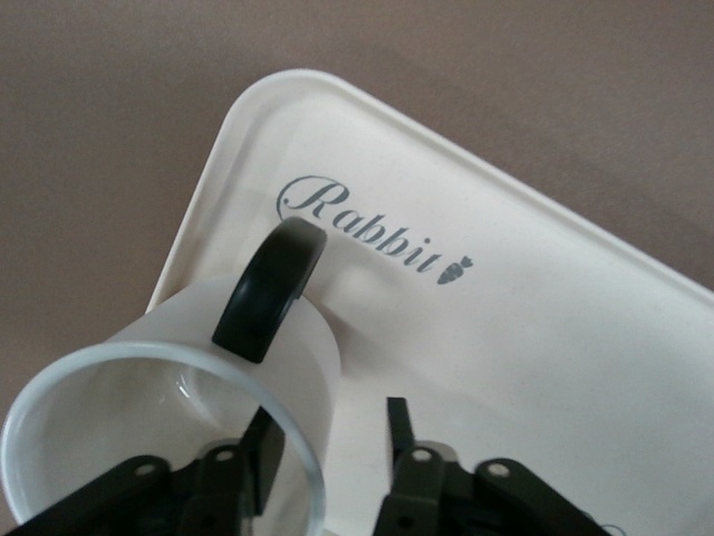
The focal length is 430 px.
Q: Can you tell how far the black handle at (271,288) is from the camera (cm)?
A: 11.9 centimeters
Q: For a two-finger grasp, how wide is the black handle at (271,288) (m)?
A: 0.016 meters
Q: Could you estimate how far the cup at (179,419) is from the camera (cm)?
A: 20.4 centimeters
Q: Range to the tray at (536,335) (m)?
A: 0.192 meters
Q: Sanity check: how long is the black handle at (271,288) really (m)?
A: 0.047 meters
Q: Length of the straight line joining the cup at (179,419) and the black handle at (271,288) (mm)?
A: 124 millimeters
